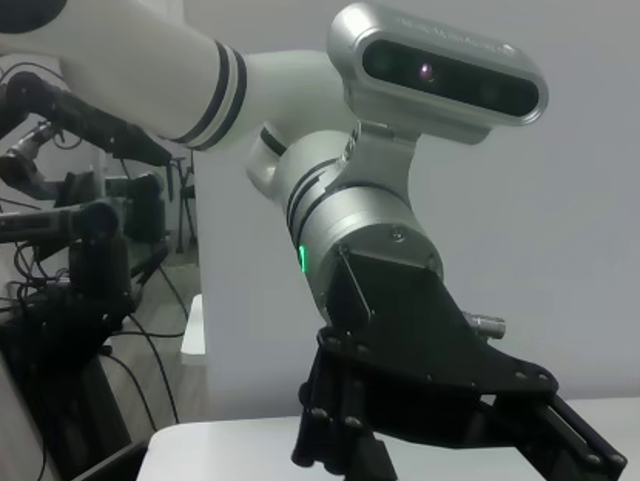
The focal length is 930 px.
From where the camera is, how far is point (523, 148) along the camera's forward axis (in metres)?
0.805

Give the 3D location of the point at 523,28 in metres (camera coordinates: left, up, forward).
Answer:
(-0.171, 0.177, 0.785)

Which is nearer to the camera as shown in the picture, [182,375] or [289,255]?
[289,255]

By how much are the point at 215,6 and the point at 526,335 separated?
394 mm

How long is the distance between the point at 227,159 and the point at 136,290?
107.3 cm

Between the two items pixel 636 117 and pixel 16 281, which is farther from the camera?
pixel 16 281

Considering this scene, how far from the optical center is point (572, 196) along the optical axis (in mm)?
814

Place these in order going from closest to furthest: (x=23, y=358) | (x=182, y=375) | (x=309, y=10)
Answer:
(x=309, y=10) → (x=23, y=358) → (x=182, y=375)

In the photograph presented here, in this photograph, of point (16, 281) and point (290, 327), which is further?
point (16, 281)

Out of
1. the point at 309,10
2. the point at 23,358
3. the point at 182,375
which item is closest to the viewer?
the point at 309,10

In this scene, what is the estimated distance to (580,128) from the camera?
803 millimetres

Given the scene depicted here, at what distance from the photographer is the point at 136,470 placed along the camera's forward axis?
2.494 ft

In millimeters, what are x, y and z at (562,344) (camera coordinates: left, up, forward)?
(-221, -95, 843)

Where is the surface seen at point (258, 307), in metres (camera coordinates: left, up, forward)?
(0.055, -0.060, 0.833)

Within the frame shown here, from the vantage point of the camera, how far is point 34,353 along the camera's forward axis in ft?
6.061

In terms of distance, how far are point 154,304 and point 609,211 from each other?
285.0 centimetres

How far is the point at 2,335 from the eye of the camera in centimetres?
186.0

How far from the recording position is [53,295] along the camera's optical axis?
5.854 ft

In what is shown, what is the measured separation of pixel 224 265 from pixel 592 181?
0.331m

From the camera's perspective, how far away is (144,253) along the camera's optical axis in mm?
2087

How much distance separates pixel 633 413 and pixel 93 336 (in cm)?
125.1

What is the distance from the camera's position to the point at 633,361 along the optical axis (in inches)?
33.35

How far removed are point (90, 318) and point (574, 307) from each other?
113.0cm
